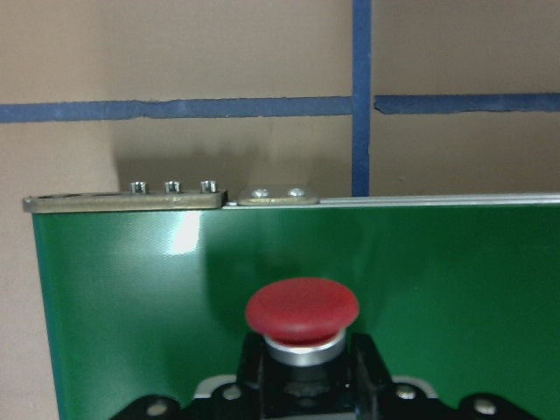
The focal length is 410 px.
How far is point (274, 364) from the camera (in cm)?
14.5
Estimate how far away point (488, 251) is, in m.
0.17
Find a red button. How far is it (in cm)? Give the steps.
Position in the image: (304, 311)
Edges: (246, 311), (358, 311)
Span in pixels = 358 − 246 = 112 px
Real span ≈ 4.1 cm
Depth = focal length × real span / span in pixels = 410 × 4.1 / 112 = 15.0 cm
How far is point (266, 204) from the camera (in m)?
0.17
